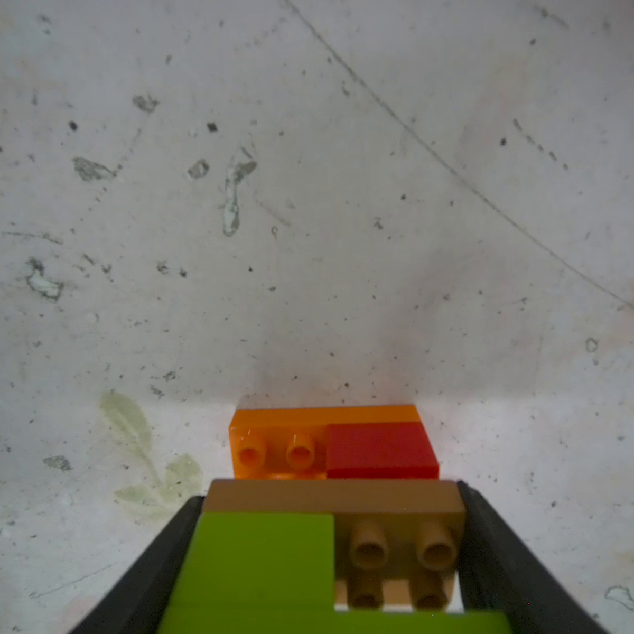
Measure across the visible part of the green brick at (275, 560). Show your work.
Physical size: about 3.1 cm
Edges: (184, 559), (333, 562)
Size in pixels = sqrt((333 - 184)^2 + (562 - 559)^2) = 149 px
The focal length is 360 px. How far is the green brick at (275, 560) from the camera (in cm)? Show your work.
Distance from the camera = focal length * physical size / size in pixels = 360 * 3.1 / 149 = 7.5 cm
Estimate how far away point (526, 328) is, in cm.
11.7
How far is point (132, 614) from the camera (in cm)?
6.0
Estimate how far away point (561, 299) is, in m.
0.115
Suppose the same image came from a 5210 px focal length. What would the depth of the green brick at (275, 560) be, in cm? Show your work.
Distance from the camera = focal length * physical size / size in pixels = 5210 * 3.1 / 149 = 108.4 cm
